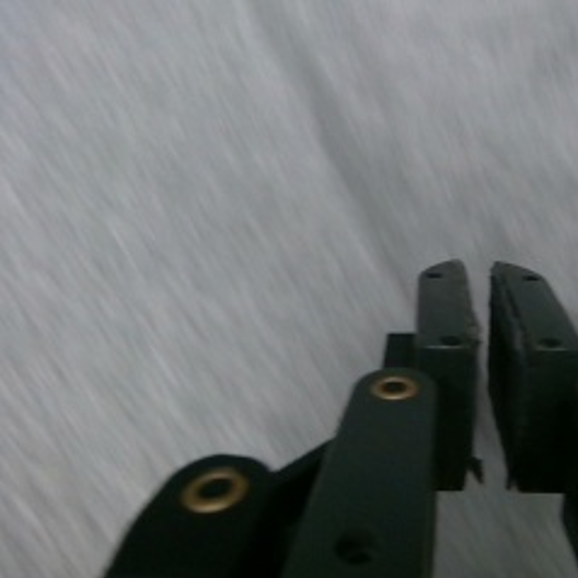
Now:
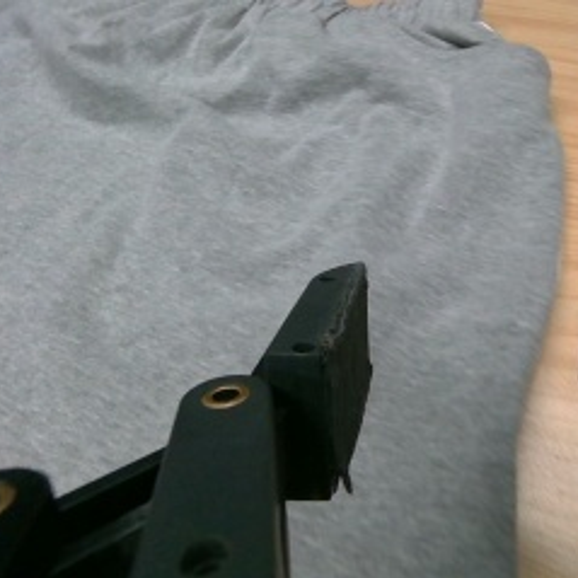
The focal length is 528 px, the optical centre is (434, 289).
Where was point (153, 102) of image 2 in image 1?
out of view
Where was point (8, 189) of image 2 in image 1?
out of view
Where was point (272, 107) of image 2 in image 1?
out of view
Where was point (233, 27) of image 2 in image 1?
out of view
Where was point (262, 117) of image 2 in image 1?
out of view
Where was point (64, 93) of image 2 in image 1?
out of view
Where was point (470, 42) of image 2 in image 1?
out of view
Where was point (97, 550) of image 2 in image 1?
on the gripper
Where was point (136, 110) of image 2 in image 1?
out of view
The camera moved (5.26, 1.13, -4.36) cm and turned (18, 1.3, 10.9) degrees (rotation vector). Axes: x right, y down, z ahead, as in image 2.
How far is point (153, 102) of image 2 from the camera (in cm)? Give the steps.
Match in image 1: out of view, so can't triangulate
Depth: about 27.9 cm
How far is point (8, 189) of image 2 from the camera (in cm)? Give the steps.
Match in image 1: out of view, so can't triangulate
Depth: about 23.8 cm
